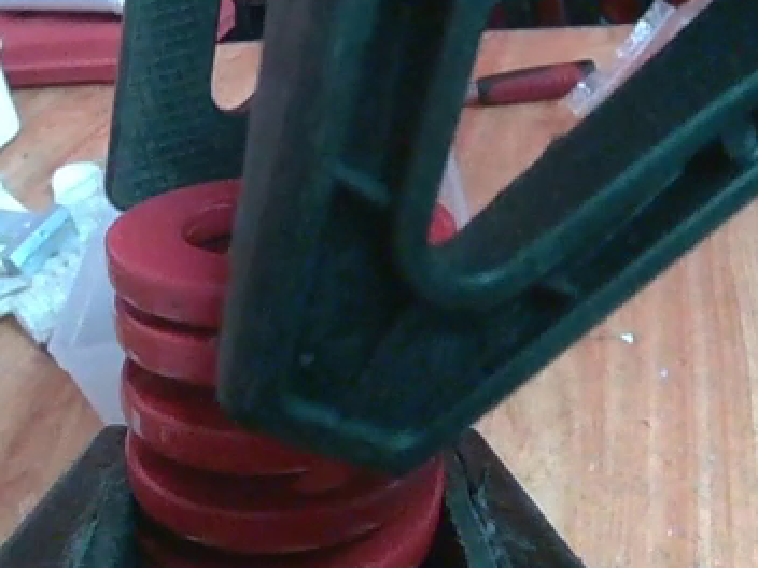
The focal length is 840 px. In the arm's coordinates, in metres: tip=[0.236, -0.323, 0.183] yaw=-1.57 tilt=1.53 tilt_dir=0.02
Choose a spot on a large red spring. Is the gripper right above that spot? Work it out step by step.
Large red spring: pixel (283, 554)
Spot straight below the gripper: (292, 466)
Error right in the image ~ 0.003 m
Error up in the image ~ -0.024 m
Image right, in the arm's axes = (cos(yaw), sin(yaw)) = (cos(-1.57), sin(-1.57)) = (0.001, -1.000)
Image up, in the arm's axes = (-sin(yaw), cos(yaw)) = (1.000, 0.001)
Move = error right * image right + error up * image up = 0.003 * (0.001, -1.000) + (-0.024) * (1.000, 0.001) = (-0.024, -0.003) m
Target = tip + move = (0.236, -0.323) + (-0.024, -0.003) = (0.212, -0.326) m
Length of the move = sqrt((-0.024)**2 + (-0.003)**2) = 0.024 m
Lined up (within 0.02 m)? 0.024 >= 0.02, so no
